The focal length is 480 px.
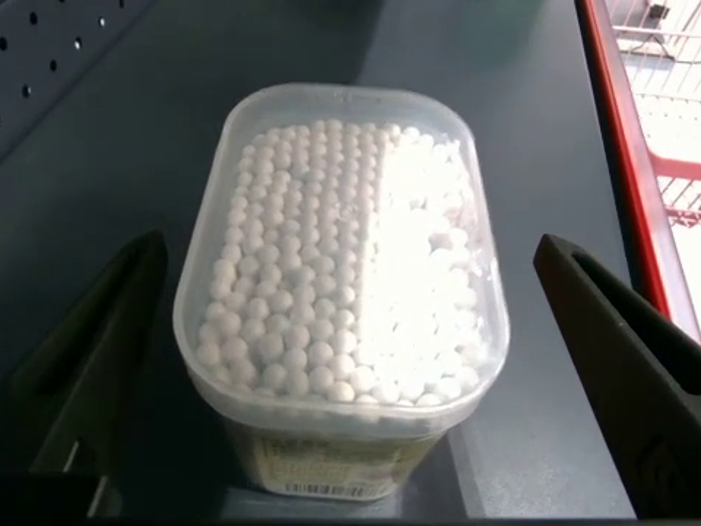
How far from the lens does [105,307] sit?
0.308 feet

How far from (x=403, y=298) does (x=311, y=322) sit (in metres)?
0.020

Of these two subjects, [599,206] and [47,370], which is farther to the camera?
[599,206]

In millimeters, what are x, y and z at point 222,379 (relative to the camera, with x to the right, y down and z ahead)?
(-22, 20, 81)

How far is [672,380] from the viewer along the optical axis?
0.270 ft

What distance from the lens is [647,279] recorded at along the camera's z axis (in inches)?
7.83

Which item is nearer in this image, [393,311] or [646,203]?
[393,311]

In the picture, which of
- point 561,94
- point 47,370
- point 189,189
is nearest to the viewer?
point 47,370

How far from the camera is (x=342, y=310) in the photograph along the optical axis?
0.292 feet

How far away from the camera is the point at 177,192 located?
21.4 cm

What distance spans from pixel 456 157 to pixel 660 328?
0.183 ft

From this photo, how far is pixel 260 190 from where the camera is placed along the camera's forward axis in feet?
0.336

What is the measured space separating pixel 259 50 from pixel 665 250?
241mm

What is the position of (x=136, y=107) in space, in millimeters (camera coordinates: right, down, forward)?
(-115, -84, 250)

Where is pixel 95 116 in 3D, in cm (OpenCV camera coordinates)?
(-13.5, -7.7, 24.3)

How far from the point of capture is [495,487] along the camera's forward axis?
0.147m

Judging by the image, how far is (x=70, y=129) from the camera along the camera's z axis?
23.5cm

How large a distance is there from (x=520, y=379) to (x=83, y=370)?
0.138 metres

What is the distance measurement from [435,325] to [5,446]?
74 mm

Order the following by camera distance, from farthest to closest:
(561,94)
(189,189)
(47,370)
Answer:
1. (561,94)
2. (189,189)
3. (47,370)

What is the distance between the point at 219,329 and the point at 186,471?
8.4cm

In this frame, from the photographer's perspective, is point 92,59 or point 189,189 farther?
point 92,59

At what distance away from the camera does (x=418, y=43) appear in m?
0.303
